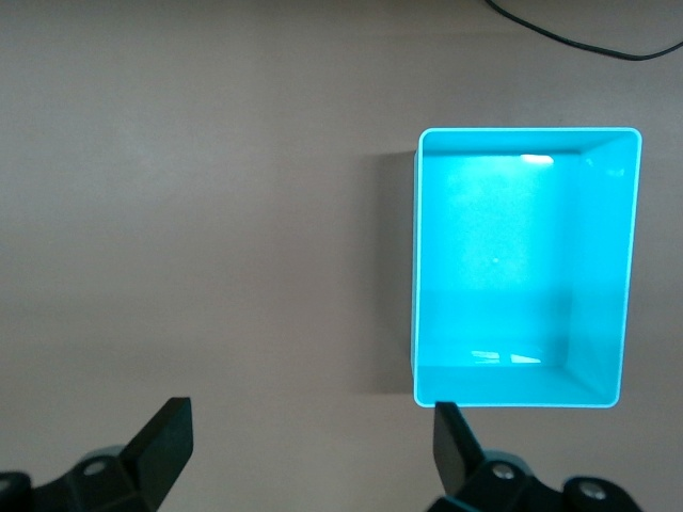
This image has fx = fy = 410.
the turquoise bin @ (523, 268) camera range:
56.5 cm
farther from camera (the point at (335, 448) vs the point at (163, 437)):
the point at (335, 448)
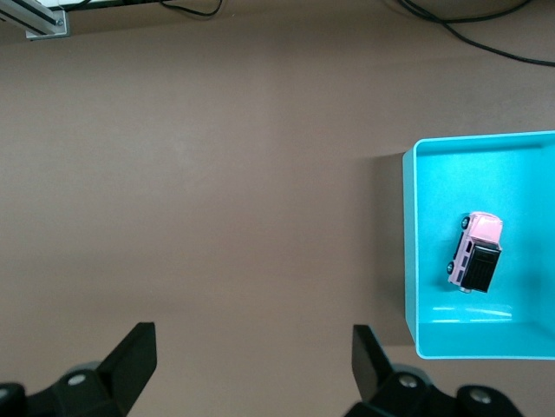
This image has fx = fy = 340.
the pink jeep toy @ (475, 252) camera range:
52.5 cm
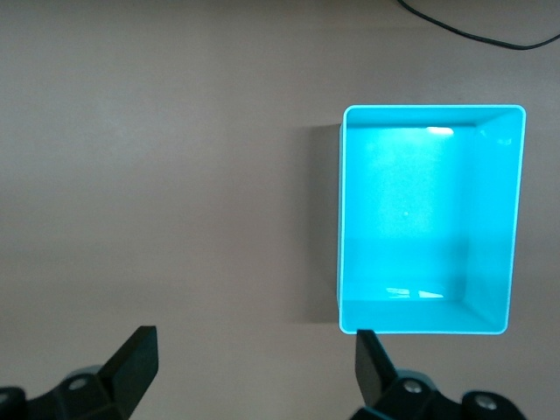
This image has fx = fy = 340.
the turquoise bin @ (433, 108) camera range:
43.8 cm
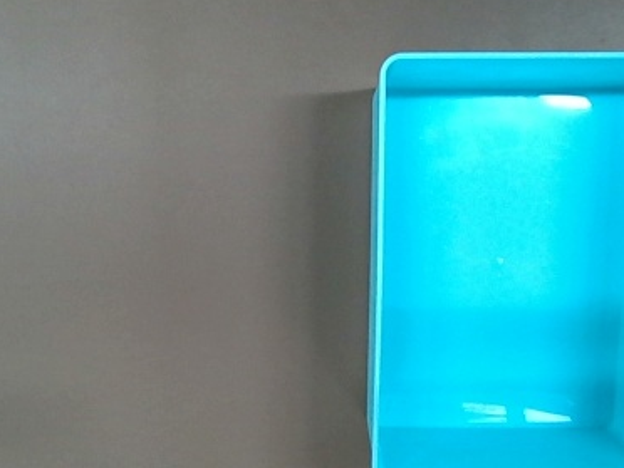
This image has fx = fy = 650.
the point at (546, 123) camera range:
56.8 cm
